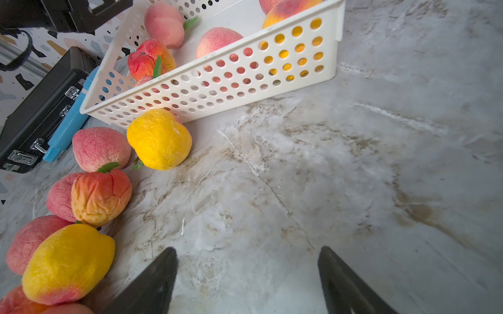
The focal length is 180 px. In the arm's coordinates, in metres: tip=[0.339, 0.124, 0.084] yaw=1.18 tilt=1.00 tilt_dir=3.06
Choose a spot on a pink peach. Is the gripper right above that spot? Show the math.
Pink peach: pixel (58, 203)
Where the gripper would land: (282, 255)
Offset right in the picture ≈ -0.271 m
Offset up in the picture ≈ 0.051 m
Picture right, in the arm's axes = (cos(yaw), sin(yaw)) = (cos(1.18), sin(1.18)) = (0.381, 0.925)
Picture up, in the arm's axes = (-sin(yaw), cos(yaw)) = (-0.925, 0.381)
Move = offset right · picture right + offset up · picture up = -0.271 · (0.381, 0.925) + 0.051 · (-0.925, 0.381) = (-0.150, -0.231) m
New position = tip + move = (0.339, 0.124) + (-0.150, -0.231) = (0.189, -0.107) m
Distance to move = √((-0.150)² + (-0.231)²) = 0.275 m
Lined up (within 0.02 m)? 0.275 ≥ 0.02, so no
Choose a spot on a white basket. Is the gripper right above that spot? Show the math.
White basket: pixel (196, 93)
Where the gripper would land: (282, 255)
Offset right in the picture ≈ -0.077 m
Offset up in the picture ≈ 0.158 m
Picture right, in the arm's axes = (cos(yaw), sin(yaw)) = (cos(1.18), sin(1.18)) = (0.381, 0.925)
Picture up, in the arm's axes = (-sin(yaw), cos(yaw)) = (-0.925, 0.381)
Move = offset right · picture right + offset up · picture up = -0.077 · (0.381, 0.925) + 0.158 · (-0.925, 0.381) = (-0.175, -0.011) m
New position = tip + move = (0.339, 0.124) + (-0.175, -0.011) = (0.164, 0.113) m
Distance to move = √((-0.175)² + (-0.011)²) = 0.175 m
Lined up (within 0.02 m)? 0.175 ≥ 0.02, so no
